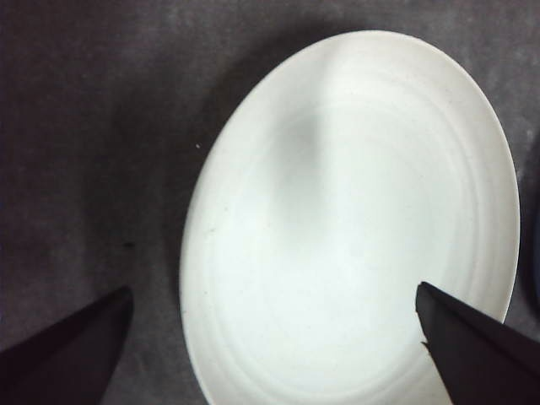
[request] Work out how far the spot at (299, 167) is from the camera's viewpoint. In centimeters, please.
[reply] 18.3 centimeters
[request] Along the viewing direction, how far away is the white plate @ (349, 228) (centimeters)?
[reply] 19.9 centimeters
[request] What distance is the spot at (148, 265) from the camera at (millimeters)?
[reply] 153 millimeters
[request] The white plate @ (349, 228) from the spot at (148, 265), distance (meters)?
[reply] 0.101 meters
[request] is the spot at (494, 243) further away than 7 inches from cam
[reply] yes
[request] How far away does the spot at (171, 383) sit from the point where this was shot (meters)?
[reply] 0.160 meters
